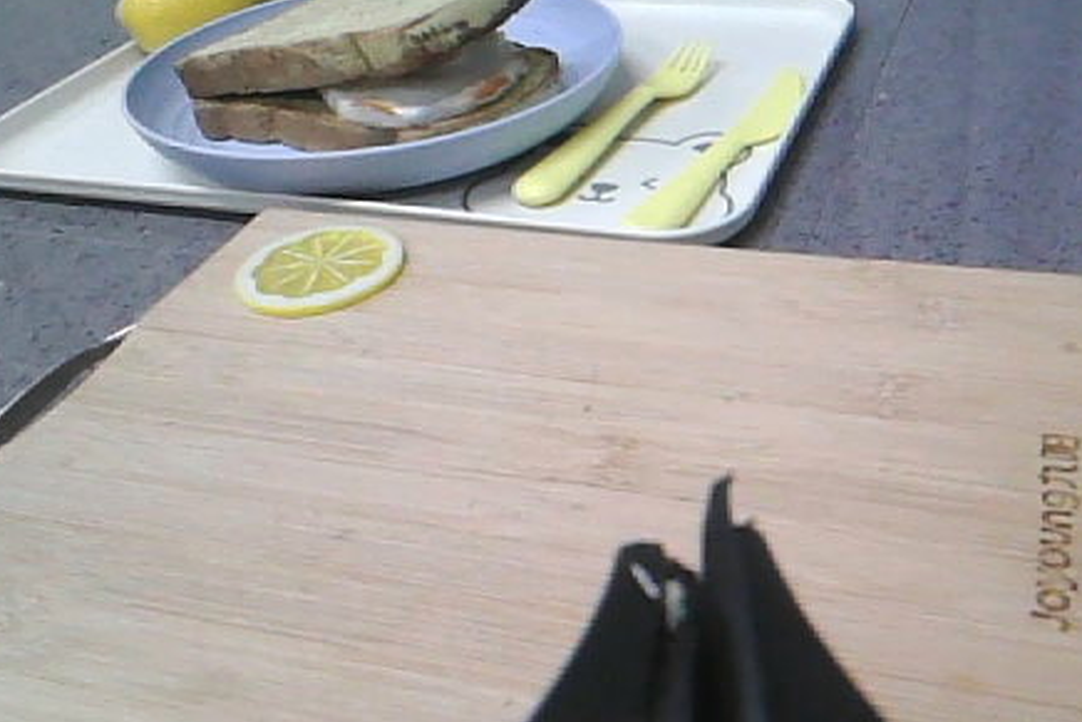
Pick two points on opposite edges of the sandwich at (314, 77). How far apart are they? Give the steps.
Real span ≈ 13.9 cm
Edges: (194, 108), (502, 31)
Span in the image = √((502 − 194)² + (108 − 31)²) = 317 px
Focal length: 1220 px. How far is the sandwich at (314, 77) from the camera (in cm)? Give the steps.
Depth = focal length × real span / span in the image = 1220 × 13.9 / 317 = 53.5 cm
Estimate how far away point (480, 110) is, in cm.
51.6
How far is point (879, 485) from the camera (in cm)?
32.5
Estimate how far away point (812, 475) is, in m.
0.330
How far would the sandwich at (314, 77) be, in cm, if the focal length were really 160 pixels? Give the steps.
Depth = focal length × real span / span in the image = 160 × 13.9 / 317 = 7.0 cm
